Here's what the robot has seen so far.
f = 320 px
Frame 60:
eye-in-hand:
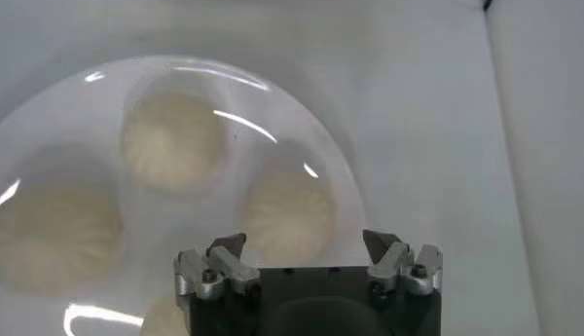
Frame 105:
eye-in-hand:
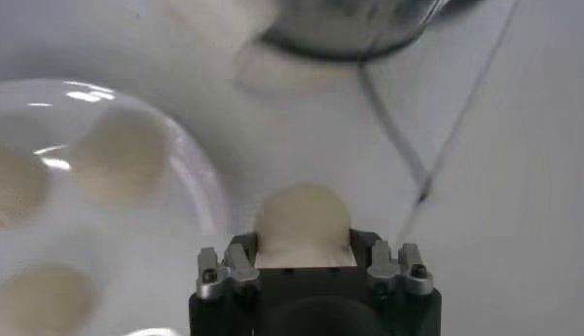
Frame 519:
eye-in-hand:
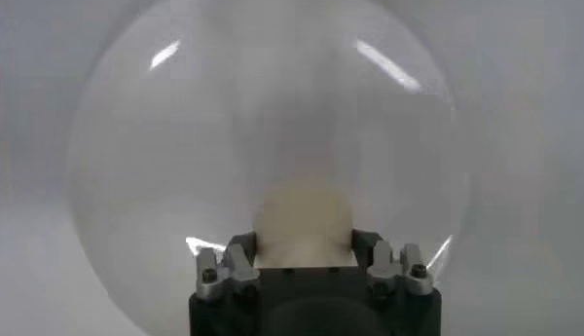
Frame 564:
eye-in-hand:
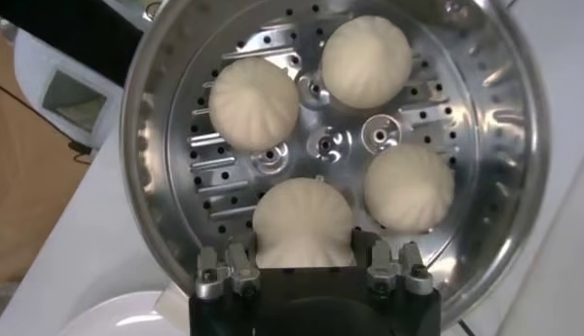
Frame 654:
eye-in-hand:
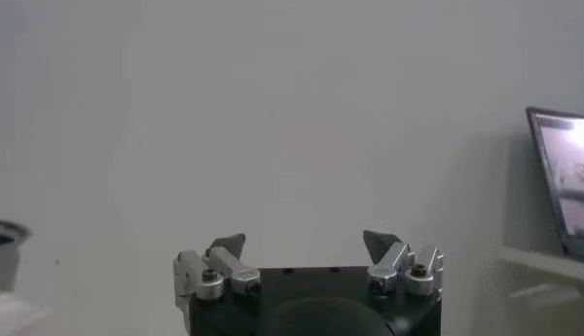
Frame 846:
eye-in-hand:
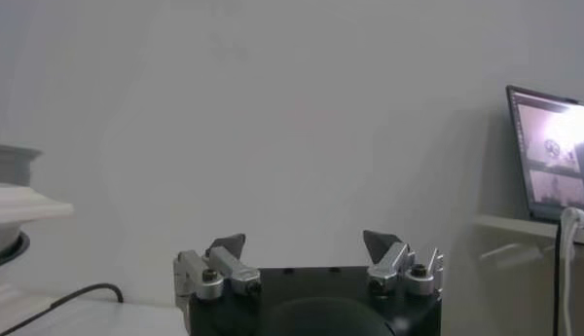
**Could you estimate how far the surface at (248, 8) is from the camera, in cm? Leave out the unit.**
56.3

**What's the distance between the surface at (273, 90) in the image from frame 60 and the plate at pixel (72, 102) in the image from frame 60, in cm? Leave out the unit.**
16.3

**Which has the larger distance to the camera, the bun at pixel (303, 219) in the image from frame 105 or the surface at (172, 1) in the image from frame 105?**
bun at pixel (303, 219) in the image from frame 105

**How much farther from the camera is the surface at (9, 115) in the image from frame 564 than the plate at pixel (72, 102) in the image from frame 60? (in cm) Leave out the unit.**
97.2

